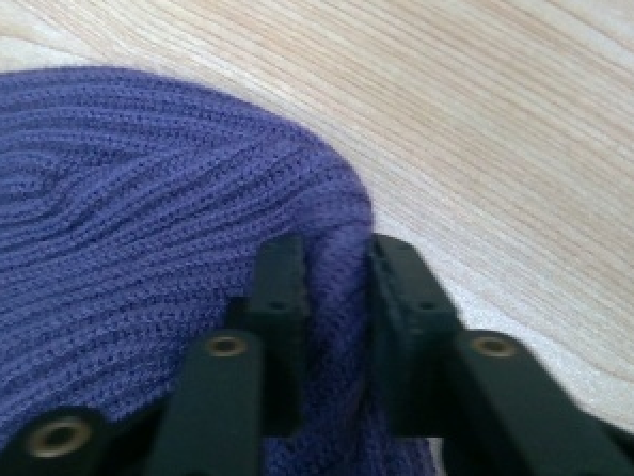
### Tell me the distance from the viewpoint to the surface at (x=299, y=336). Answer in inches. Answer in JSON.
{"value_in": 2.9}

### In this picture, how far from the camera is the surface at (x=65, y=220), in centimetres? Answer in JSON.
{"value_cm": 10.2}

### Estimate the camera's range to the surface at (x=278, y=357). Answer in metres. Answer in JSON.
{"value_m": 0.074}

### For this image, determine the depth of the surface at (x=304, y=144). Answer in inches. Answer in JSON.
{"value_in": 4.2}

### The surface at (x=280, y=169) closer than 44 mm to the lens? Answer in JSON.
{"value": false}

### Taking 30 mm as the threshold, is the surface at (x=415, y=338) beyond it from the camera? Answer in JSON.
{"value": true}

